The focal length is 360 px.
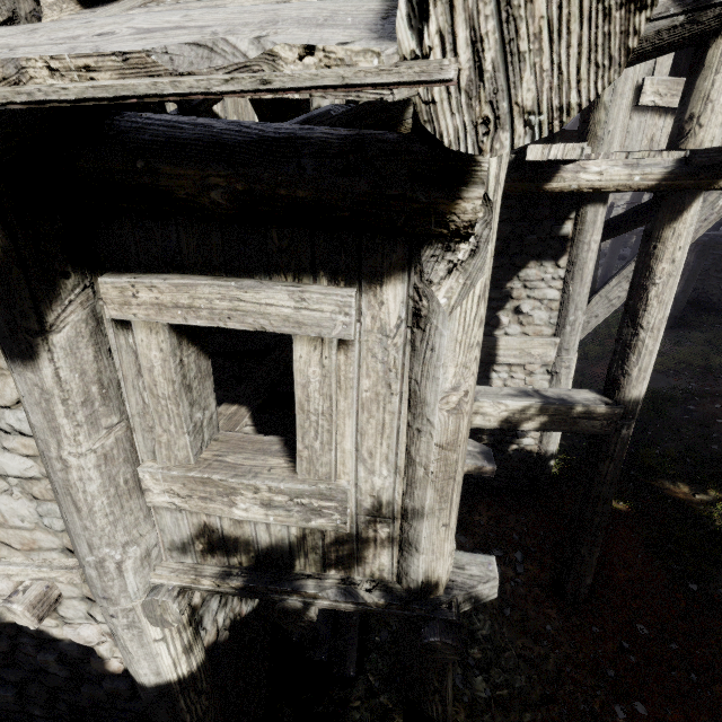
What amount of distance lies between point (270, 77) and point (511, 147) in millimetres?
655

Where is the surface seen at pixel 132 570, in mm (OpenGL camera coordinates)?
(-1614, -1479, -2551)

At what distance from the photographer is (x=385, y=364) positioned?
193 centimetres

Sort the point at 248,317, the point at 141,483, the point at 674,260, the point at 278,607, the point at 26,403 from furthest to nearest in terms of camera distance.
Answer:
1. the point at 674,260
2. the point at 278,607
3. the point at 141,483
4. the point at 26,403
5. the point at 248,317

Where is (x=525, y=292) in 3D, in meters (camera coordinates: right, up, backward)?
(2.82, 1.17, -6.19)

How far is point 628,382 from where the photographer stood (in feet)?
14.1

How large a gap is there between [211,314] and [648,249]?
4.41 m

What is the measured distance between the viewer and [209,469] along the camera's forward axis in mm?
2320

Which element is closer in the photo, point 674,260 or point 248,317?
point 248,317

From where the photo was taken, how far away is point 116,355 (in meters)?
2.15

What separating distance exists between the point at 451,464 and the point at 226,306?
1.50m

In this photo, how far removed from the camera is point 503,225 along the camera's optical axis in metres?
5.80

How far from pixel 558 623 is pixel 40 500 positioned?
6815mm

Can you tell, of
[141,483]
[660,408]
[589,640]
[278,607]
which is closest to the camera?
[141,483]

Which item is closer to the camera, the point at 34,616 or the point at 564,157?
the point at 34,616

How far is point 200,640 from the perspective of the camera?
3.31 m

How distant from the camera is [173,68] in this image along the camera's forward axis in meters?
0.94

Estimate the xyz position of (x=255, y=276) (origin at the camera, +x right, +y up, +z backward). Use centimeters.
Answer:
(-55, 44, -187)

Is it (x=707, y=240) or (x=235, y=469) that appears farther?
(x=707, y=240)

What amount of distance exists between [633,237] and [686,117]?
24.6 metres

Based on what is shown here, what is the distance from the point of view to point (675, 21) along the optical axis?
293 centimetres

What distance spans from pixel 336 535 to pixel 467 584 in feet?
3.40

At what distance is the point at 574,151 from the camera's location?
10.2 ft
